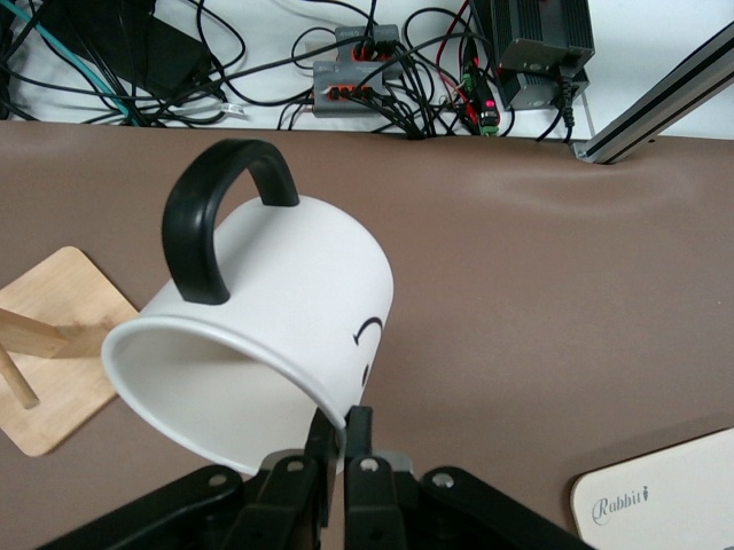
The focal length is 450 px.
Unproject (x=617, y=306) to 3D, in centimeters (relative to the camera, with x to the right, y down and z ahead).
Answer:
(34.8, 3.8, 62.2)

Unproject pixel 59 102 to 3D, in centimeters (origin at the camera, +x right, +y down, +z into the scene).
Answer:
(-38.9, -22.1, 55.0)

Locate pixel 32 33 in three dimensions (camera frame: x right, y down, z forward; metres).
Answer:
(-0.429, -0.312, 0.561)

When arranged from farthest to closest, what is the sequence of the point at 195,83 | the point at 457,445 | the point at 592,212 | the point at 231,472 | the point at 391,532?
the point at 592,212 → the point at 195,83 → the point at 457,445 → the point at 231,472 → the point at 391,532

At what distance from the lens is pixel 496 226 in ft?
2.020

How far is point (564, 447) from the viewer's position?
1.813 ft

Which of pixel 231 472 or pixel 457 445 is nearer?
pixel 231 472

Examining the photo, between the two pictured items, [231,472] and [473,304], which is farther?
[473,304]

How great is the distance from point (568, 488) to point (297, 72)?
25.77 inches

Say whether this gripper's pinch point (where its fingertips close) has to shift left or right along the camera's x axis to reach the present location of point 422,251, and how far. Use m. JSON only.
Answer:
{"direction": "right", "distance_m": 0.078}

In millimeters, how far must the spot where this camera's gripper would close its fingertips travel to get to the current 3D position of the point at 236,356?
72

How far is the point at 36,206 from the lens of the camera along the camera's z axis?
0.498m

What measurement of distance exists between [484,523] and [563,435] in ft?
1.743

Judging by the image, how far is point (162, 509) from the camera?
0.323 feet

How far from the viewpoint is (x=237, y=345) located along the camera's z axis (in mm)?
130

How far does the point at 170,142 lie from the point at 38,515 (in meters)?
0.422

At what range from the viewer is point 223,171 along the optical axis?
135mm

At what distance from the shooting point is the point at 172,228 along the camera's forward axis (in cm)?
12.4

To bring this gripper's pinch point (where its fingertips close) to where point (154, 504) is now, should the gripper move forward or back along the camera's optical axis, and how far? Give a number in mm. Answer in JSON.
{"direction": "back", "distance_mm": 64}

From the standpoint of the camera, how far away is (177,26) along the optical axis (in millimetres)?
609

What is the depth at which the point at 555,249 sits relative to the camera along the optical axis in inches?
24.65

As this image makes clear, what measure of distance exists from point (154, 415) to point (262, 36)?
615 millimetres

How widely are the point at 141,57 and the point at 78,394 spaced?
0.408m

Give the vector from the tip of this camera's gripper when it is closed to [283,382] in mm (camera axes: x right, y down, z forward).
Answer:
(-31, -14, 45)

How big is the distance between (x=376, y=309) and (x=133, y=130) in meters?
0.509

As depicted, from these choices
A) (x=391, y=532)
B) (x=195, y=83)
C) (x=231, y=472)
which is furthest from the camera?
(x=195, y=83)
